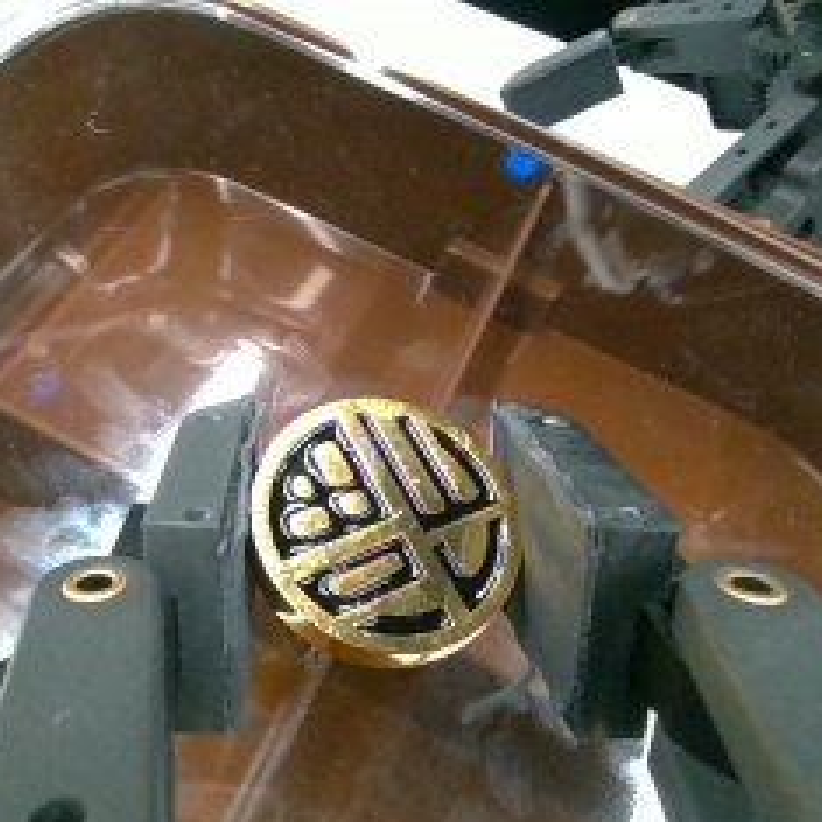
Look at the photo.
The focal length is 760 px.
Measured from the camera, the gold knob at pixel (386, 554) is 9.1 cm away.
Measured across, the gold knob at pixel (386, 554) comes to 3.1 cm.
